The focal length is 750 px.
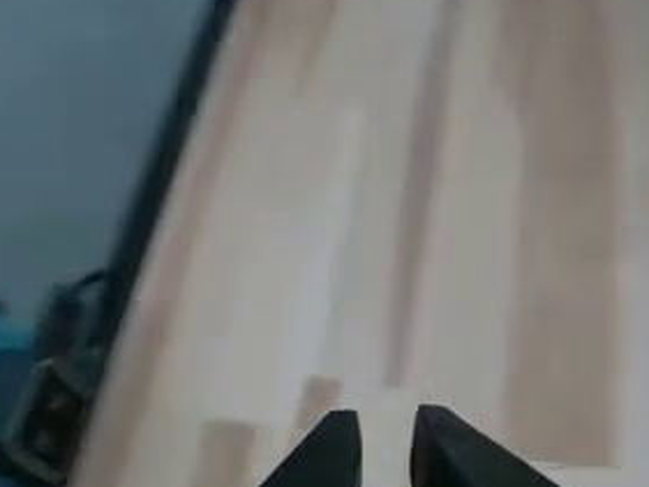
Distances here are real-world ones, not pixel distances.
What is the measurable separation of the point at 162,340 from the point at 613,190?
0.235 meters

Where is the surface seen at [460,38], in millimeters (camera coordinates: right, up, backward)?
(80, 120, -455)

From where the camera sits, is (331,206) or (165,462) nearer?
(165,462)

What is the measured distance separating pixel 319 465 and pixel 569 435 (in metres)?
0.254

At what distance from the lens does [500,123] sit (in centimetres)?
41.2

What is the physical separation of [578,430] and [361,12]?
0.966 feet

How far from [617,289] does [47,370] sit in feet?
0.836

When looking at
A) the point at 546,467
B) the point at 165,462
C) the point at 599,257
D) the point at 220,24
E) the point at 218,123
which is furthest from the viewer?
the point at 220,24

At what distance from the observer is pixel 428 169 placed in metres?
0.401

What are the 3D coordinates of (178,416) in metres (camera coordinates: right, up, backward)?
(-0.068, -0.081, -0.342)

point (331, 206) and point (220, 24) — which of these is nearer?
point (331, 206)

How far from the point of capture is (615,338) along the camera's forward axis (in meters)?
0.330

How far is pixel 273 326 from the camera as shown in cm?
36.2

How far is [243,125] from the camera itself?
442 millimetres

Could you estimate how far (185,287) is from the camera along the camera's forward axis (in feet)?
1.255

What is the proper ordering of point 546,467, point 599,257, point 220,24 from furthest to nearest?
1. point 220,24
2. point 599,257
3. point 546,467

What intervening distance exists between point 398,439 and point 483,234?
0.114m

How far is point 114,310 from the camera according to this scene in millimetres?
380

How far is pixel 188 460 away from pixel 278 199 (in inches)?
5.82

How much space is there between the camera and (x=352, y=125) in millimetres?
429

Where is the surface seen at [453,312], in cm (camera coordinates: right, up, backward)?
(6.0, -3.3, -35.0)

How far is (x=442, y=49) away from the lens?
452 mm

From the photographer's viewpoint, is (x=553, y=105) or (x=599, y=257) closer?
(x=599, y=257)
